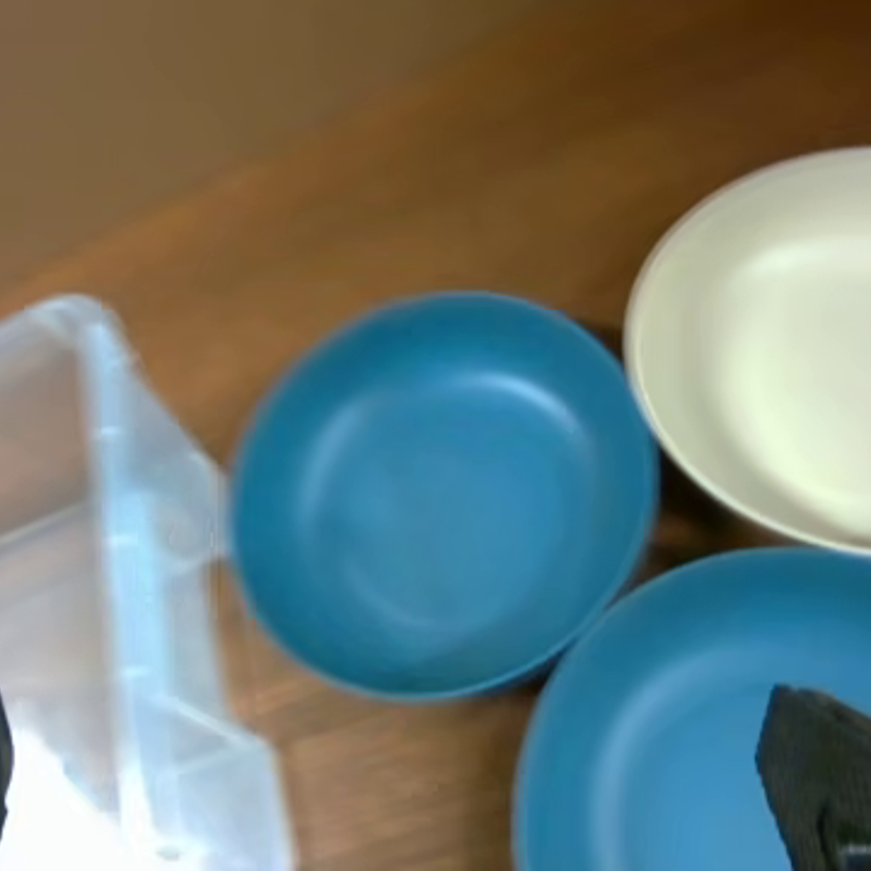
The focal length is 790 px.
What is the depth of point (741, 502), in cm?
33.5
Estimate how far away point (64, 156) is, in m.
0.530
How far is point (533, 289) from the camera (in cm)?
44.3
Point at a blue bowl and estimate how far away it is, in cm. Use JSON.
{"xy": [446, 470], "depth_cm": 40.7}
